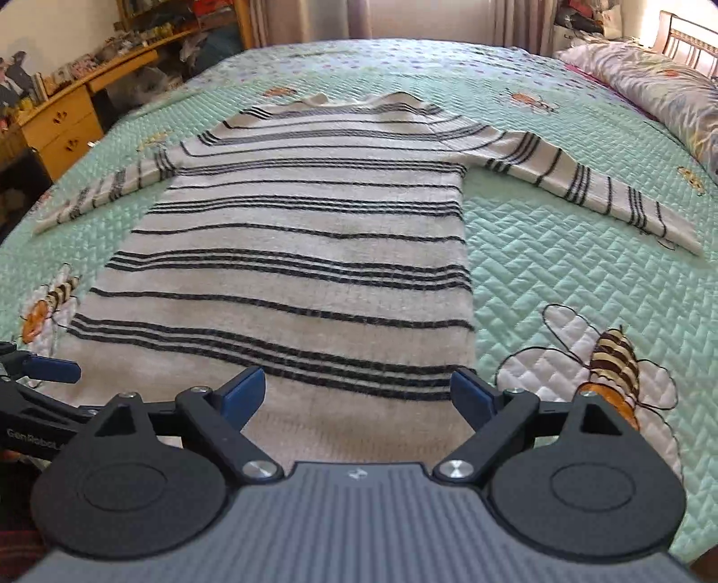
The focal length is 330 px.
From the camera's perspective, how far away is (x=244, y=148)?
17.95 inches

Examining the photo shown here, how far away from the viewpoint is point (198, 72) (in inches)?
68.23

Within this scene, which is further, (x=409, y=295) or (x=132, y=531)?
(x=409, y=295)

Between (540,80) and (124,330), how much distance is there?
114.3cm

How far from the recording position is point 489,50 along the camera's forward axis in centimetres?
109.5

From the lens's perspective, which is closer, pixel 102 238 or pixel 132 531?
pixel 132 531

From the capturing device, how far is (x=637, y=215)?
310mm

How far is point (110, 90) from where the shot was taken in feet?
4.12

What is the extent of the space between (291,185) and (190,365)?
23.2 cm

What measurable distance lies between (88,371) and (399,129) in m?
0.50

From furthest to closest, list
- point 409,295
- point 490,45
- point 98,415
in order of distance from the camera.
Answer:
1. point 490,45
2. point 409,295
3. point 98,415

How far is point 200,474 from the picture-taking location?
2.00 inches

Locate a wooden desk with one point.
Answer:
[58, 121]

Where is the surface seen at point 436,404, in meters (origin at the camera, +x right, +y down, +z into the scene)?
(0.048, 0.071, 0.199)

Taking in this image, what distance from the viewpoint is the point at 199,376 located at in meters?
0.22

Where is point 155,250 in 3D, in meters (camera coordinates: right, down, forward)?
(-0.223, -0.044, 0.315)

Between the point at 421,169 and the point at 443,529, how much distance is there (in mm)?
385

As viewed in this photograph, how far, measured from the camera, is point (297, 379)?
218mm
